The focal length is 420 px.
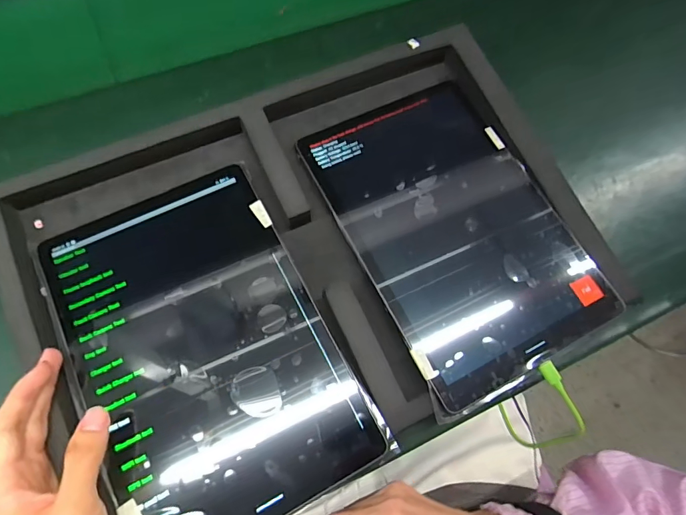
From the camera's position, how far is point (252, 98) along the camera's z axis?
0.361 meters

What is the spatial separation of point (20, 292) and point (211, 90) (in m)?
0.226

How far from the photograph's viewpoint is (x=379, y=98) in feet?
1.275

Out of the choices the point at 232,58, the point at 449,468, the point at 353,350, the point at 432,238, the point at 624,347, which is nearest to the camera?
the point at 353,350

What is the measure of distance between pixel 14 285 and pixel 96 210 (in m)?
0.080

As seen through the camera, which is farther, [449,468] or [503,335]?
[449,468]

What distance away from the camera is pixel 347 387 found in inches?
11.50

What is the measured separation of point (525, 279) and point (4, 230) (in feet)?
1.285

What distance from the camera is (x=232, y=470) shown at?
0.893 ft

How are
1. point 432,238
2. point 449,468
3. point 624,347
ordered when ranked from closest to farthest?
point 432,238 → point 449,468 → point 624,347

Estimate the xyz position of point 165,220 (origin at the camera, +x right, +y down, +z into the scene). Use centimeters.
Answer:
(-27.9, -5.7, 67.0)

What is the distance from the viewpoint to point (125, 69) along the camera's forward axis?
16.08 inches

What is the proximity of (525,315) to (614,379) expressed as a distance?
1.043 meters

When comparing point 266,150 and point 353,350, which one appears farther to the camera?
point 266,150

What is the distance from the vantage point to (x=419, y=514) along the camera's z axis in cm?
25.5

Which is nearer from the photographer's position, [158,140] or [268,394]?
[268,394]

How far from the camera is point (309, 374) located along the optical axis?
0.296 meters

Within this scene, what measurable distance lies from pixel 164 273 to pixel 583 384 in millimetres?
1096

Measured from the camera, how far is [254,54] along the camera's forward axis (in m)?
0.405

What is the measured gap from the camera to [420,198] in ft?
1.152

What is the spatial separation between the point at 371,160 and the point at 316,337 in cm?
15.9

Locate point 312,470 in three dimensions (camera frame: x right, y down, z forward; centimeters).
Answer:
(-2.0, 13.9, 27.3)

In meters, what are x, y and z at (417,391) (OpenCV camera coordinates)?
(0.054, 0.096, 0.300)
